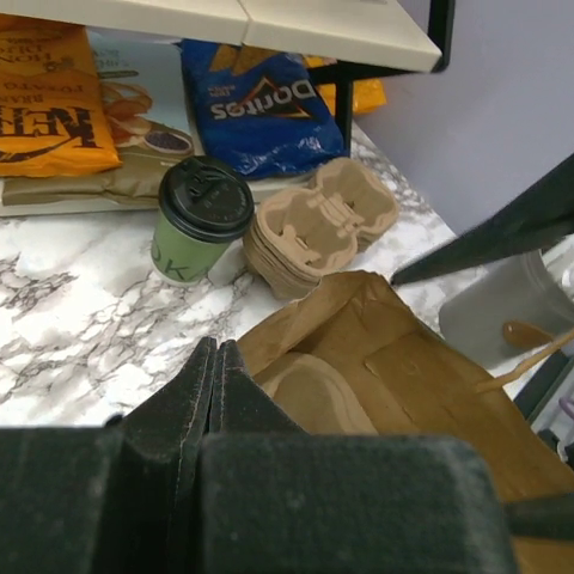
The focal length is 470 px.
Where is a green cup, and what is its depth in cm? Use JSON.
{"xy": [205, 197], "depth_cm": 41.2}
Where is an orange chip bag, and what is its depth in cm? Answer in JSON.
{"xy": [22, 108], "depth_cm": 44.4}
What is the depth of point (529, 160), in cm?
65.0
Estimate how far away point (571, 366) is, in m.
0.672
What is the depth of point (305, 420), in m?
0.220
